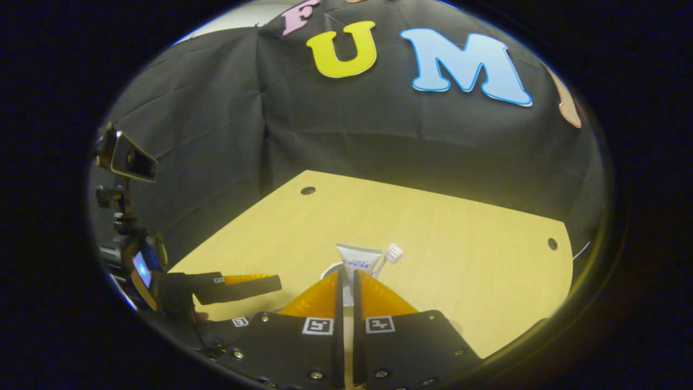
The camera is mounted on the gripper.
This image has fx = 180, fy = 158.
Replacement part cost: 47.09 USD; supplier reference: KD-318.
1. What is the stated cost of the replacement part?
47.09 USD
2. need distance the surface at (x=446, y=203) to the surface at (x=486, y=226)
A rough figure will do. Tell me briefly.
~15 cm
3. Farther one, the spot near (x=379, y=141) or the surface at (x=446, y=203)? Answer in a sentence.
The spot near (x=379, y=141) is more distant.
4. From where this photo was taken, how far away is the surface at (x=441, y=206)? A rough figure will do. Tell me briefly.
About 46 cm from the camera.
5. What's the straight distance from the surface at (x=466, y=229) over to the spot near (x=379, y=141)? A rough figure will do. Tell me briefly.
Roughly 46 cm.
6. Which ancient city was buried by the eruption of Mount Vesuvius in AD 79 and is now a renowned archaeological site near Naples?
Pompeii
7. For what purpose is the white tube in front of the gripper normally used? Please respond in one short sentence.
It normally holds toothpaste, which is used for cleaning teeth.
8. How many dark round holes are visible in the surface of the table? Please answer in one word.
Two
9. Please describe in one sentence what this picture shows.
A fisheye view shows a gripper with orange fingers near a white tube and a toothbrush on a light wooden table, with colourful letters hanging on a black cloth behind it.
